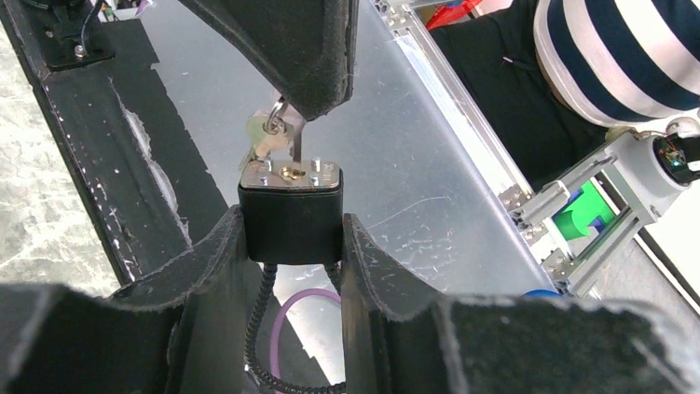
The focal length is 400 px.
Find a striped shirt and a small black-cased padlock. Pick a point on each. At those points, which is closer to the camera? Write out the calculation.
Striped shirt: pixel (624, 20), depth ≈ 70.5 cm
Small black-cased padlock: pixel (293, 206), depth ≈ 12.3 cm
Compare the depths: 12.3 < 70.5
Closer: small black-cased padlock
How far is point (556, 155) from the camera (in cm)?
87.8
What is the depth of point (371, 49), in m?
0.63
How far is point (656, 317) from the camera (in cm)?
3.5
